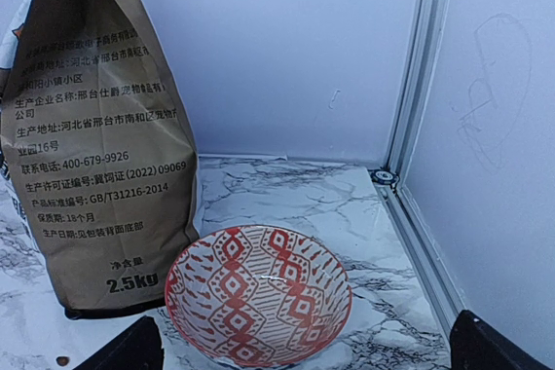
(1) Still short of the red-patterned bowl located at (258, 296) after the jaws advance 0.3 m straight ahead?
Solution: nope
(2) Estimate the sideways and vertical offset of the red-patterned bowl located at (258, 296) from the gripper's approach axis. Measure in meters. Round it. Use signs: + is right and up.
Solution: -0.04, -0.11
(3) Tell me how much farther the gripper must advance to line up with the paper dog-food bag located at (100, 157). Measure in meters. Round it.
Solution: 0.09
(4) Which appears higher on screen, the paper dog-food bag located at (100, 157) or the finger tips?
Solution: the paper dog-food bag located at (100, 157)
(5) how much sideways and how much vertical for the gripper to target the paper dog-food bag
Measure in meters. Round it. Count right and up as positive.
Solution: -0.12, +0.02
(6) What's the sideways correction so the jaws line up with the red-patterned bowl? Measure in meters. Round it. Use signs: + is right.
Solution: -0.04
